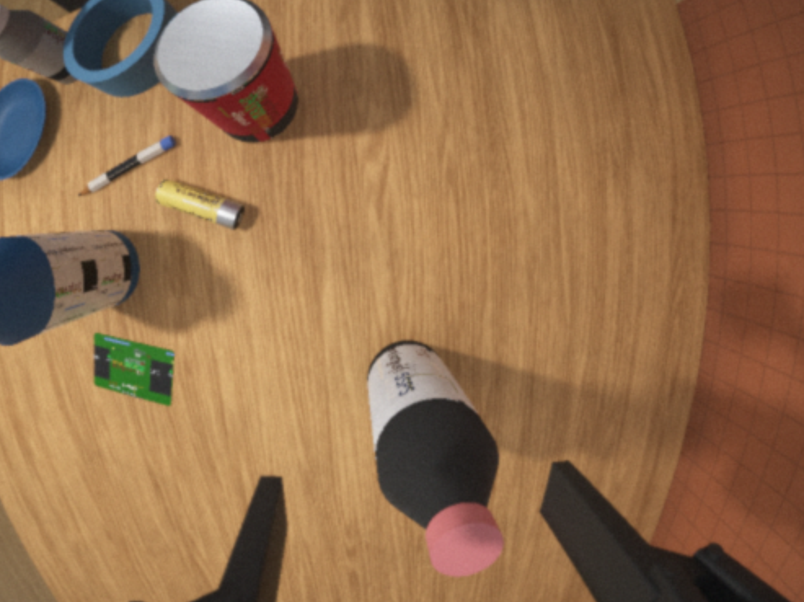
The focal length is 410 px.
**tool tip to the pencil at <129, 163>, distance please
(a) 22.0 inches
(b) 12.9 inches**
(b) 12.9 inches

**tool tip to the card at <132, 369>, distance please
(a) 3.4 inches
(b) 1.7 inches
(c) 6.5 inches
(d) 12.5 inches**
(d) 12.5 inches

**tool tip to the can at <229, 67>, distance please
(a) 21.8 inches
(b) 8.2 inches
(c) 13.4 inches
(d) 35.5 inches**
(b) 8.2 inches

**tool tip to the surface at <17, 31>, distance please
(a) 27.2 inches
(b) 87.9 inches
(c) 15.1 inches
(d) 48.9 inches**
(c) 15.1 inches

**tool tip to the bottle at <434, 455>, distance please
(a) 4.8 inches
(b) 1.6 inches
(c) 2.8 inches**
(c) 2.8 inches

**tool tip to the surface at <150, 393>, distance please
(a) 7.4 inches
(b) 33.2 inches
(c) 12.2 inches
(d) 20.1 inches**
(c) 12.2 inches

